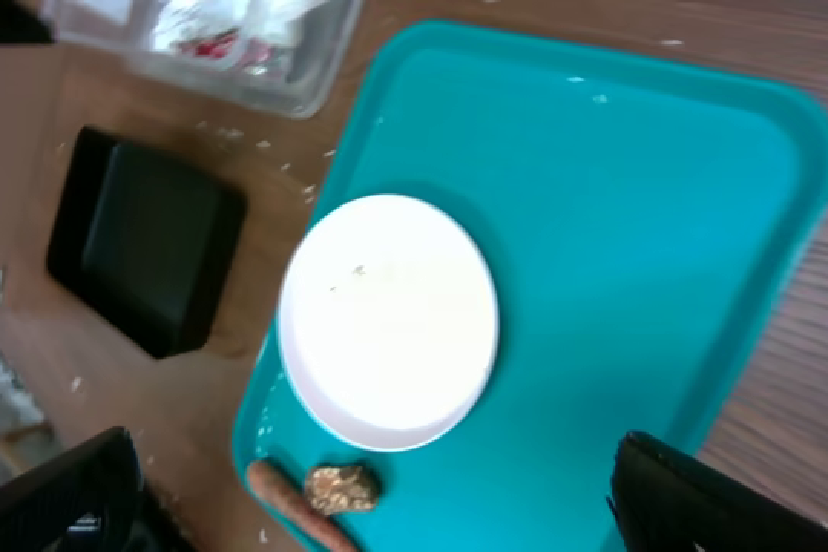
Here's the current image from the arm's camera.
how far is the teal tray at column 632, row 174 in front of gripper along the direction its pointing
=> 9.1 in
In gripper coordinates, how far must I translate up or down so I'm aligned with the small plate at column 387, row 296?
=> Down by 4.0 in
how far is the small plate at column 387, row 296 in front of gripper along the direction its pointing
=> 10.5 in
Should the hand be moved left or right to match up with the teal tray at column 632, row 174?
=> Right
